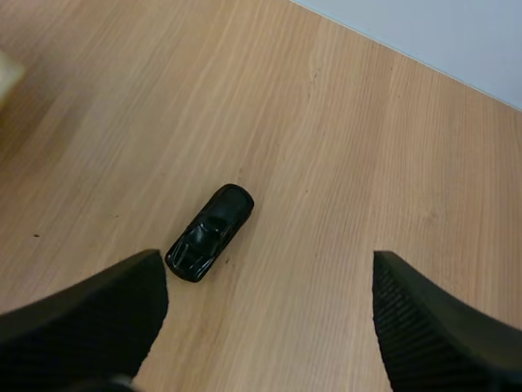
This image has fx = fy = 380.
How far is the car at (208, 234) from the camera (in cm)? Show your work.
Actual size ≈ 6.7 cm
Endpoints: (177, 274), (244, 189)
Size in the image = √((244 - 177)² + (274 - 189)²) = 108 px
Depth = focal length · actual size / size in the image = 380 · 6.7 / 108 = 23.6 cm
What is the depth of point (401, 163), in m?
0.33
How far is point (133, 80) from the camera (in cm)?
27.7
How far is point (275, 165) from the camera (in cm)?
29.0
